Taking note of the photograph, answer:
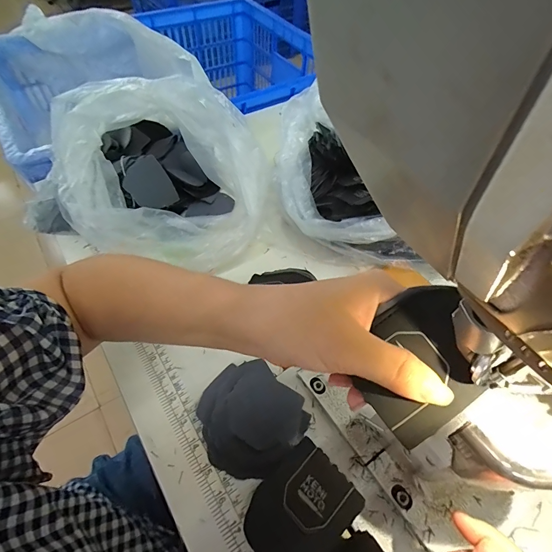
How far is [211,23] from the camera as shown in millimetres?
921

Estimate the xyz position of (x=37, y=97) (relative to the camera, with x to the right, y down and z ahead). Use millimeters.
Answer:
(-535, -401, 784)

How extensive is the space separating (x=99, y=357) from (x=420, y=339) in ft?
3.406

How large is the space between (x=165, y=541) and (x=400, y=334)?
0.366 m

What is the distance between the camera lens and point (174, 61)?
673 millimetres

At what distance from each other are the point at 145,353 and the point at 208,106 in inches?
11.59

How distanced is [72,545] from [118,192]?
34.4 centimetres

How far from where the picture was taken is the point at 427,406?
0.169m

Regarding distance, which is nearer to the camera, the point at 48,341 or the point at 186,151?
the point at 48,341

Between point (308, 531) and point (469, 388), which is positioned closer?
point (469, 388)

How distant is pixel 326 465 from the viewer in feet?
0.824

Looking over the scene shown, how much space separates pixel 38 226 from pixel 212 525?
415 millimetres

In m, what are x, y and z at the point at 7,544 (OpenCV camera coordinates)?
(-0.162, 0.162, 0.210)

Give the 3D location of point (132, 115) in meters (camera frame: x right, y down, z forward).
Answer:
(-0.188, -0.210, 0.456)

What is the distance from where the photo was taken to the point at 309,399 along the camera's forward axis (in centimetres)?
34.2

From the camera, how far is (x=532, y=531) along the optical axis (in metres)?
0.275

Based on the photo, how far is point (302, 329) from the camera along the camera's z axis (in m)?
0.172

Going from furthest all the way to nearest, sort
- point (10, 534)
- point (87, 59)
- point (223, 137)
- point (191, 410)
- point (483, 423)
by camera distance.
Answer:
point (87, 59)
point (223, 137)
point (191, 410)
point (10, 534)
point (483, 423)

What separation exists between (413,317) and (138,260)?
200 millimetres

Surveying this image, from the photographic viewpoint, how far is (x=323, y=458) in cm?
25.3

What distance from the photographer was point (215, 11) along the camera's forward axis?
906 mm

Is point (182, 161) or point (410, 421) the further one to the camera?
point (182, 161)

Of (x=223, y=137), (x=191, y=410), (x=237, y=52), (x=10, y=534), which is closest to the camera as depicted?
(x=10, y=534)
